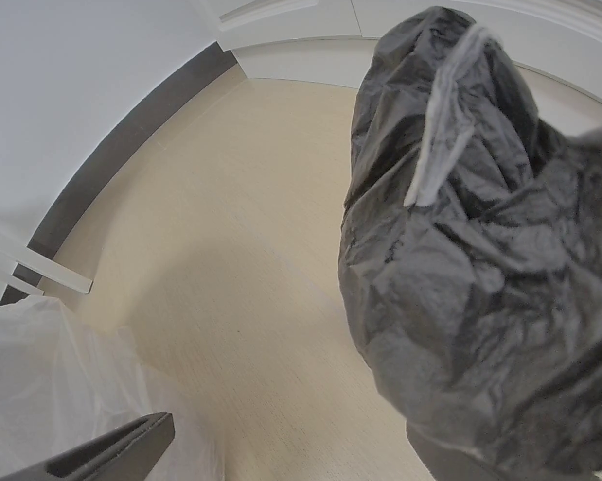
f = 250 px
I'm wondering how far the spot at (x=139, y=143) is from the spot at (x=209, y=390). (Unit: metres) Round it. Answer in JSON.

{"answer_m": 0.74}

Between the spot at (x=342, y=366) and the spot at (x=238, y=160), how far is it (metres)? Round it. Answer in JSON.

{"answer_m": 0.32}

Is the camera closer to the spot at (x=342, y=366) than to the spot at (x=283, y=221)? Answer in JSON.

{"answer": true}

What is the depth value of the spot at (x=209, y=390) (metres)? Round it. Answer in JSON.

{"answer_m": 0.19}

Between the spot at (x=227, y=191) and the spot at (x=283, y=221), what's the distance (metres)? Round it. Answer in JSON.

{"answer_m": 0.12}

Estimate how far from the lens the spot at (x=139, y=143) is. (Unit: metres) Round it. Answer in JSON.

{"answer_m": 0.65}

